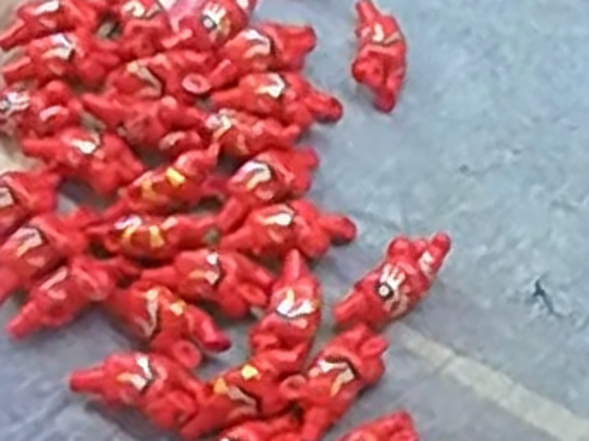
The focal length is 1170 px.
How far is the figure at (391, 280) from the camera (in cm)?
37.8
